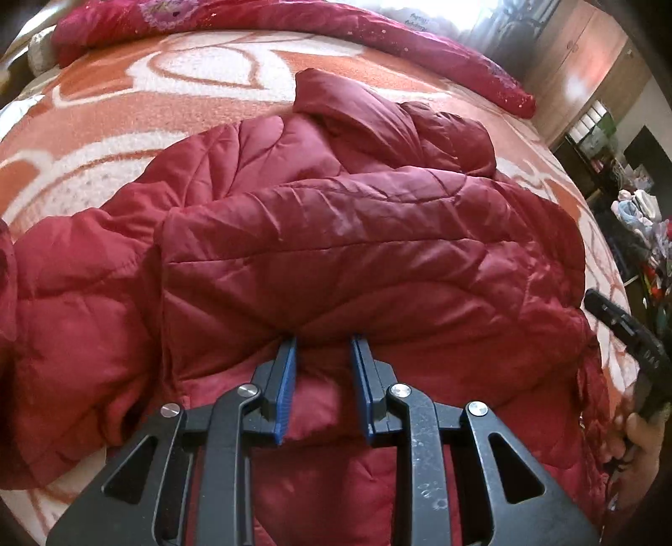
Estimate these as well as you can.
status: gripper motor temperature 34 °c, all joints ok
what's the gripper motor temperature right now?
34 °c
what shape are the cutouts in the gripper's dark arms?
roughly triangular
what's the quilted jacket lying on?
it's lying on an orange and cream patterned blanket.
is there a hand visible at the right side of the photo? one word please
yes
Would the spot at x=484, y=222 be more than 10 cm from the camera in this shot? Reply YES or NO.
YES
